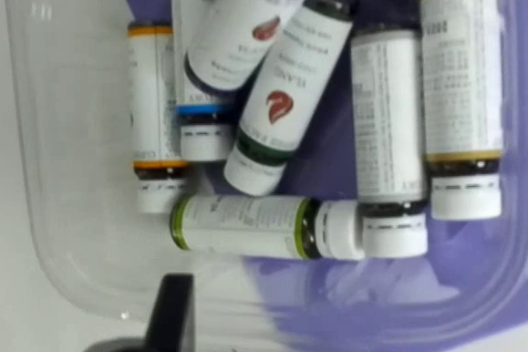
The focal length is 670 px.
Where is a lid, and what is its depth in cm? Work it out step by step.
Pixel: (392, 233)
Opposite edges: (362, 239), (427, 234)
Apparent span = √((427 − 362)² + (239 − 234)²) = 65 px
Real span ≈ 2.2 cm
Depth = focal length × real span / apparent span = 670 × 2.2 / 65 = 22.7 cm
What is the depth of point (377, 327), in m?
0.26
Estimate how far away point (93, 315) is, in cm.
32.9
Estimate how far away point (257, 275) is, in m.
0.28
